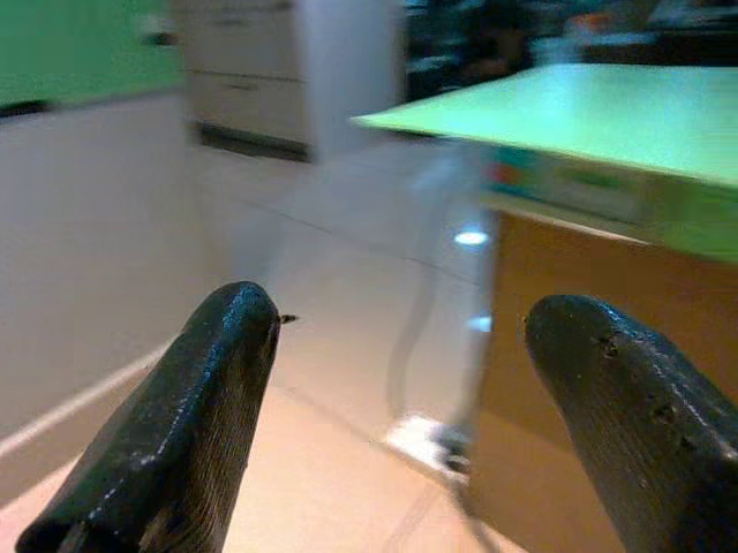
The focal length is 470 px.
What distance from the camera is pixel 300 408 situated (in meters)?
0.956

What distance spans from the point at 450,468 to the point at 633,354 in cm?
80.7

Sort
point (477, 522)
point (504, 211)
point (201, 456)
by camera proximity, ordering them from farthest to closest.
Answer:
point (477, 522), point (504, 211), point (201, 456)

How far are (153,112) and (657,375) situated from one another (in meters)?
0.912

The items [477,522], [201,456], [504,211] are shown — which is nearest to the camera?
[201,456]

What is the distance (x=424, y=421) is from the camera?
902 millimetres

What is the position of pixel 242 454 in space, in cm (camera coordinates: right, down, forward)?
(-2.1, 3.0, 7.6)

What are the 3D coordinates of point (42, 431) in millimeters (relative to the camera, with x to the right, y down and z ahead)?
(-577, 282, 822)

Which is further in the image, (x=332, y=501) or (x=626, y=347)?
(x=332, y=501)

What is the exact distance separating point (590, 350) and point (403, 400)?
928 millimetres

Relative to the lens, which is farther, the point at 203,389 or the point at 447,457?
the point at 447,457

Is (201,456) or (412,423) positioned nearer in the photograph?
(201,456)

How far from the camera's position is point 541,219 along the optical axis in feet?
1.257

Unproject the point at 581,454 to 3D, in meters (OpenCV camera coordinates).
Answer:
(0.037, 0.032, 0.081)

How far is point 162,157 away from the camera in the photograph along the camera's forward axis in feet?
2.771

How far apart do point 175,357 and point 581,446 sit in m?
0.069

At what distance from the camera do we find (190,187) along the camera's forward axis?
88.9 centimetres

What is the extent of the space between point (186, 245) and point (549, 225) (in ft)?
2.375

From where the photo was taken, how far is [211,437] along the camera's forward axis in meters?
0.063

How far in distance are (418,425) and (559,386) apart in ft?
2.796

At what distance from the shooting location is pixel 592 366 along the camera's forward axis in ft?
0.256

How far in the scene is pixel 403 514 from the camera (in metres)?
0.773

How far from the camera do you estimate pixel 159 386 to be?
0.064m
